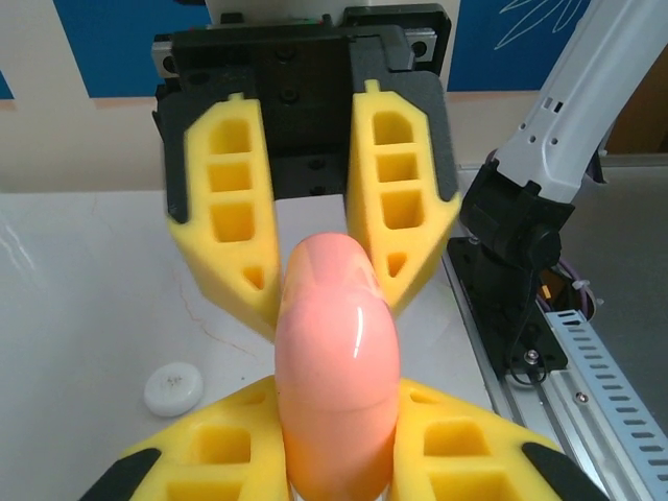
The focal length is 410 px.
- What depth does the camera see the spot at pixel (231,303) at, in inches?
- ~4.0in
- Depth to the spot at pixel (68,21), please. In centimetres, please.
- ~55.0cm
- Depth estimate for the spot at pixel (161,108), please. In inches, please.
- ~4.4in
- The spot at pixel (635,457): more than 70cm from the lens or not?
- no
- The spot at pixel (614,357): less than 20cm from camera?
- no
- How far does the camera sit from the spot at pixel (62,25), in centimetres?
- ~55.2cm
